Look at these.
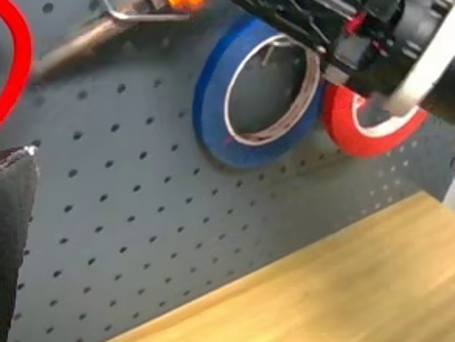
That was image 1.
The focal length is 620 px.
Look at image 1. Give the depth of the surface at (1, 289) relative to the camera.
About 8.6 cm
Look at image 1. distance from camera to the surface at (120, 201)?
About 39.0 cm
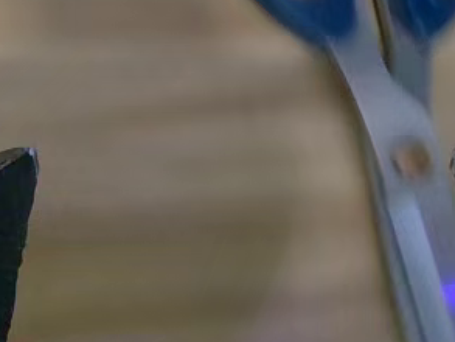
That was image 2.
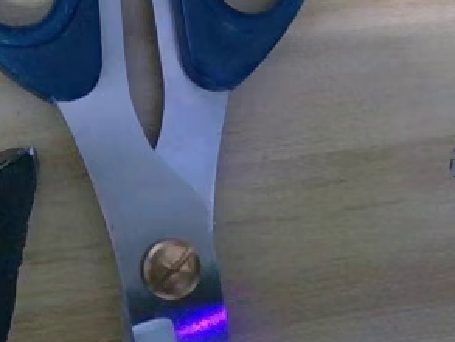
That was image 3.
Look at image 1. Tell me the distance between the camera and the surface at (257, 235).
About 51.8 cm
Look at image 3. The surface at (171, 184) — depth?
About 10.4 cm
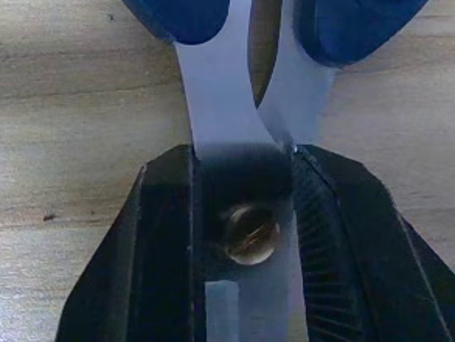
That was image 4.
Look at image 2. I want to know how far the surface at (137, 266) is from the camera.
About 13.3 cm
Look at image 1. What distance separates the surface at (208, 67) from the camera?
About 36.1 cm
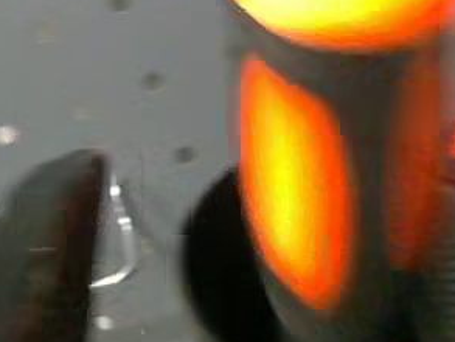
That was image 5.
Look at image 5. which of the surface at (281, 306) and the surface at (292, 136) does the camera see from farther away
The surface at (281, 306)
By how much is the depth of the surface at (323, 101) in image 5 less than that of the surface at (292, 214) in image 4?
3.7 cm
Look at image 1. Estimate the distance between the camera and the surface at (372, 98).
About 26.6 cm
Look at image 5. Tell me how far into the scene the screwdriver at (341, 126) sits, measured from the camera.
About 6.8 cm
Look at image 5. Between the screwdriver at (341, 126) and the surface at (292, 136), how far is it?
About 0.6 cm
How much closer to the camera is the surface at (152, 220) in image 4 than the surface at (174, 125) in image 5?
11.9 cm
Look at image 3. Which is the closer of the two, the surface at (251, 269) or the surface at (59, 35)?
The surface at (59, 35)
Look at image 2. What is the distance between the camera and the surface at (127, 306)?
About 13.2 cm
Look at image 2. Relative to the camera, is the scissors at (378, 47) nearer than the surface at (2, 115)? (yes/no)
No
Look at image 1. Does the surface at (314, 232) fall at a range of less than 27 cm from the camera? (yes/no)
No
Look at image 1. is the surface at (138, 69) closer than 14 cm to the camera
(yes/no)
No
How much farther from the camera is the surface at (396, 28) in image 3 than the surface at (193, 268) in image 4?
5.9 cm
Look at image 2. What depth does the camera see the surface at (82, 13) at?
About 13.7 cm
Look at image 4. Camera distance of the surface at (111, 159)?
About 10.4 cm
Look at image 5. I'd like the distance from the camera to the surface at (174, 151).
About 20.1 cm
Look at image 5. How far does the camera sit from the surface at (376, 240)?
About 7.8 cm
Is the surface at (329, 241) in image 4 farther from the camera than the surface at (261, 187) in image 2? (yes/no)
No
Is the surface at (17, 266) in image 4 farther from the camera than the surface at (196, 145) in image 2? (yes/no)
No
